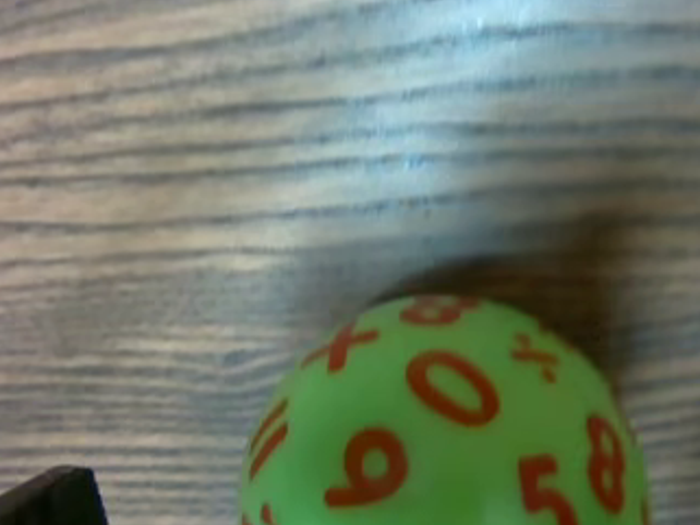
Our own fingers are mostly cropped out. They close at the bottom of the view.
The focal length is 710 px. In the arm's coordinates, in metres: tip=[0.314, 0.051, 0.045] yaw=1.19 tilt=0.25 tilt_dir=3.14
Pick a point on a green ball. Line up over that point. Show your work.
Green ball: pixel (445, 521)
Spot straight below the gripper: (426, 509)
Error right in the picture ~ 0.004 m
Error up in the picture ~ 0.005 m
Picture right, in the arm's axes = (cos(yaw), sin(yaw)) = (cos(1.19), sin(1.19)) = (0.372, 0.928)
Picture up, in the arm's axes = (-sin(yaw), cos(yaw)) = (-0.928, 0.372)
Move = error right * picture right + error up * picture up = 0.004 * (0.372, 0.928) + 0.005 * (-0.928, 0.372) = (-0.003, 0.006) m
Goal = tip + move = (0.314, 0.051) + (-0.003, 0.006) = (0.311, 0.057) m
Length of the move = sqrt((-0.003)**2 + 0.006**2) = 0.007 m
Lined up before the move (within 0.02 m)? 0.007 < 0.02, so yes
